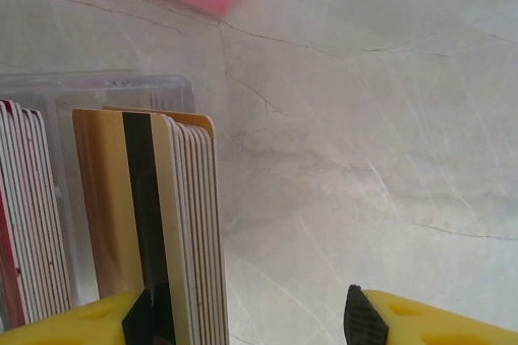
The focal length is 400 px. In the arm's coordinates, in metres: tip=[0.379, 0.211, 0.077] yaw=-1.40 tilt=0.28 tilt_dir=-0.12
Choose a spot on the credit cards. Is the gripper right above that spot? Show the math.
Credit cards: at (177, 251)
Where the gripper would land: (235, 221)
Error right in the image: about -0.015 m
Error up in the image: about 0.019 m (as if seen from straight overhead; perspective puts the point's pixel below the landing spot)
Image right, in the arm's axes = (cos(yaw), sin(yaw)) = (cos(-1.40), sin(-1.40)) = (0.170, -0.985)
Image up, in the arm's axes = (-sin(yaw), cos(yaw)) = (0.985, 0.170)
Move = error right * image right + error up * image up = -0.015 * (0.170, -0.985) + 0.019 * (0.985, 0.170) = (0.016, 0.018) m
Target = tip + move = (0.379, 0.211) + (0.016, 0.018) = (0.395, 0.229) m
Length of the move = sqrt(0.016^2 + 0.018^2) = 0.024 m
Lined up (within 0.02 m)? 0.024 >= 0.02, so no
